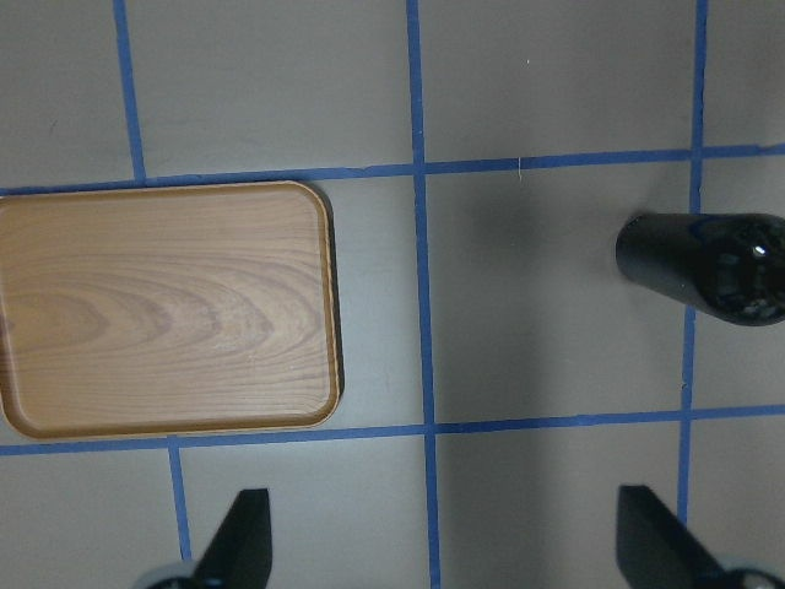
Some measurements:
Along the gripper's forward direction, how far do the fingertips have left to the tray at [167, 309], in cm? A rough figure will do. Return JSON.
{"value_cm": 36}
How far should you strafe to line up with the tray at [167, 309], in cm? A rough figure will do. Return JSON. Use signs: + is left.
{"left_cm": 22}
